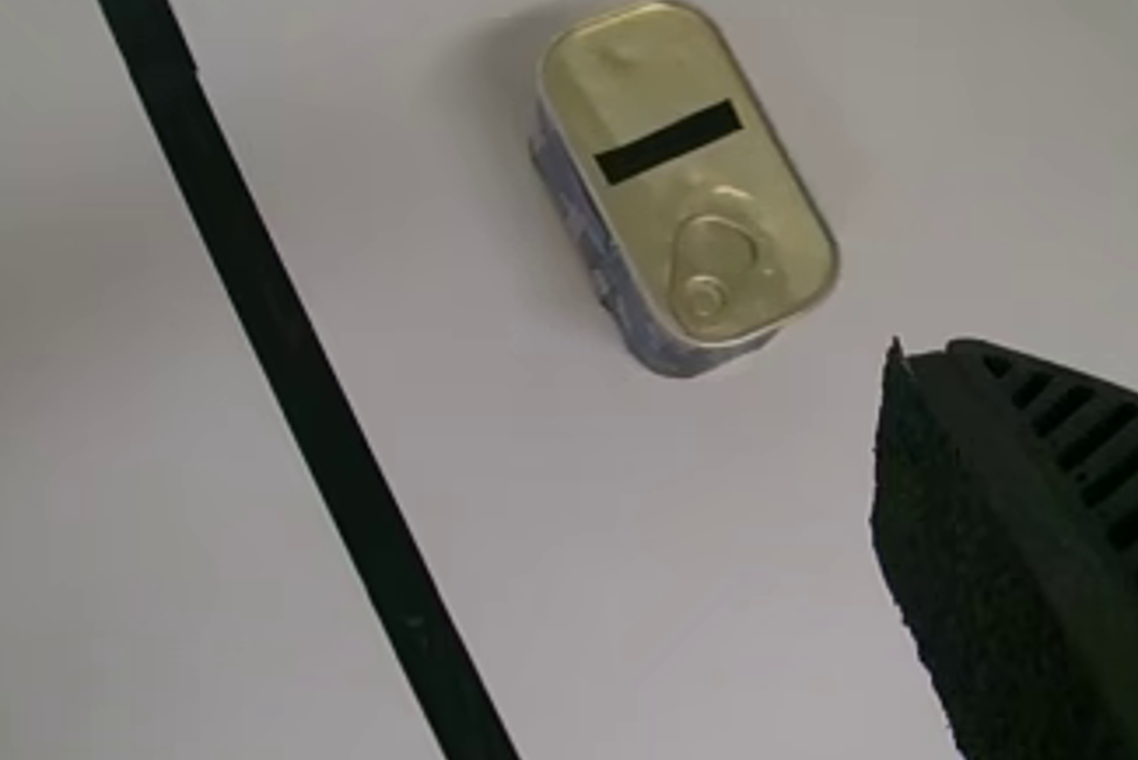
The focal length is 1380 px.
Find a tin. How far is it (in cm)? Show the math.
Location: (684, 201)
Endpoints: (583, 21), (759, 348)
Size in pixels = sqrt((759 - 583)^2 + (348 - 21)^2) = 371 px
Physical size: about 10.4 cm
Distance = focal length * physical size / size in pixels = 1380 * 10.4 / 371 = 38.7 cm
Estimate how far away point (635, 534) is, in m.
0.393
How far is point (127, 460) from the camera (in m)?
0.385
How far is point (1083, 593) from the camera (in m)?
0.082
